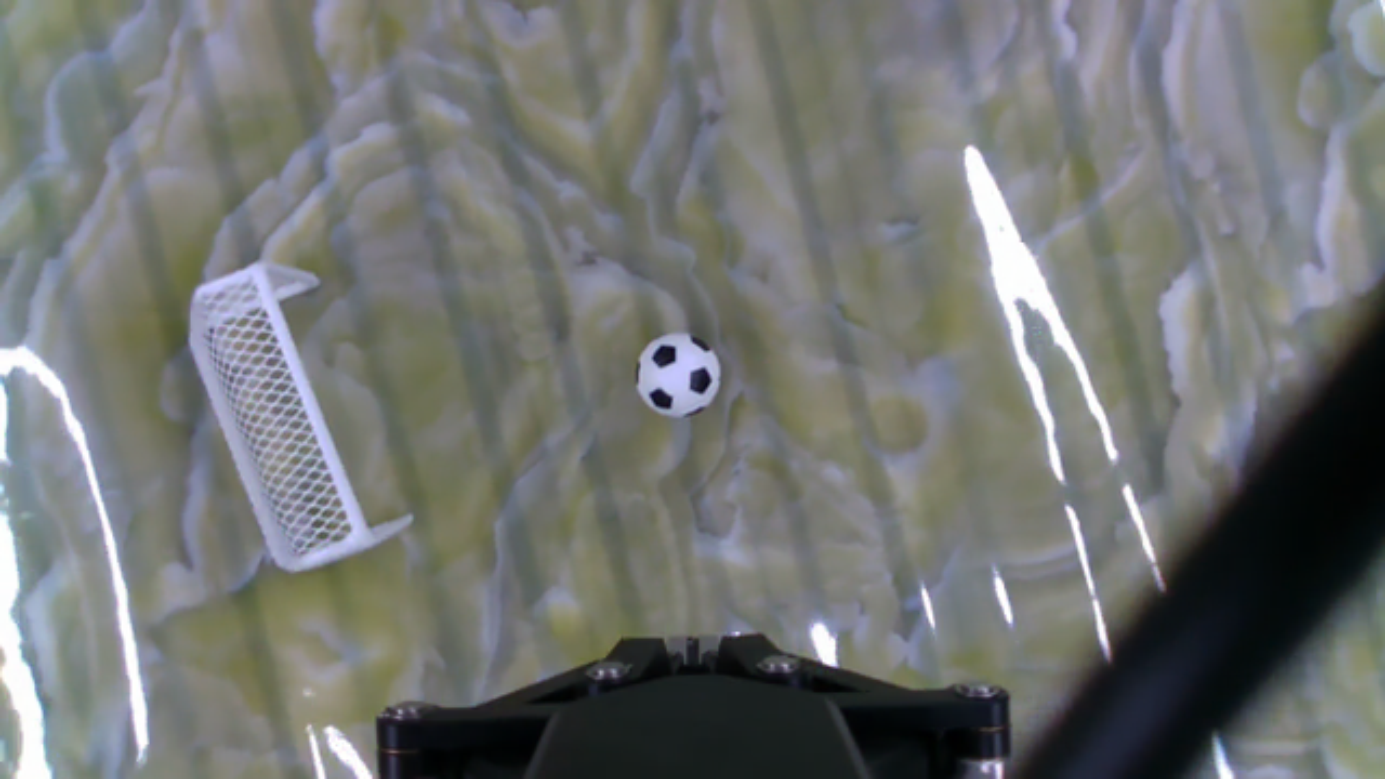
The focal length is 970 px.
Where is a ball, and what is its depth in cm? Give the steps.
Position in the image: (680, 366)
Endpoints: (637, 375), (719, 375)
Span in the image = 719 - 637 = 82 px
True span ≈ 3.4 cm
Distance from the camera = focal length × true span / span in the image = 970 × 3.4 / 82 = 40.2 cm
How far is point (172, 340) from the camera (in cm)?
42.4
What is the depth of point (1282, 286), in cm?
43.3
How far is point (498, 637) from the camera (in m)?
0.430
